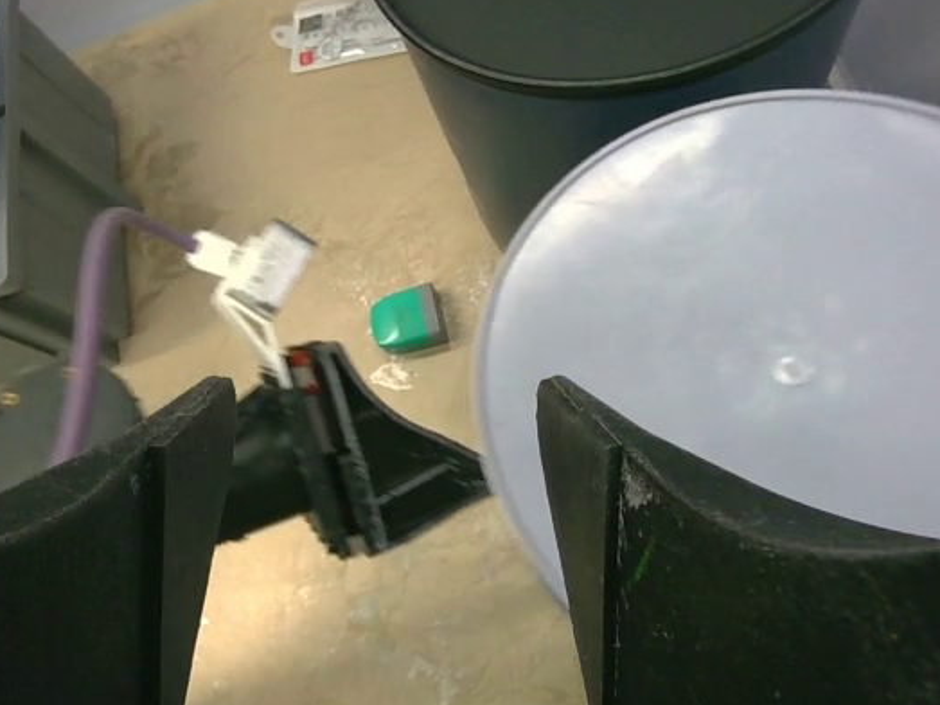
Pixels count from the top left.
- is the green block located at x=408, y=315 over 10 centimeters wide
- No.
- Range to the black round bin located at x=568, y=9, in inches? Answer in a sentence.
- From the lens, the black round bin located at x=568, y=9 is about 11.5 inches away.
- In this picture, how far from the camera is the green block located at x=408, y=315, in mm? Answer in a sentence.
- The z-distance from the camera to the green block located at x=408, y=315 is 524 millimeters.
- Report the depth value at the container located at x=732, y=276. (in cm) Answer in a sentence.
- From the lens, the container located at x=732, y=276 is about 23.3 centimeters away.
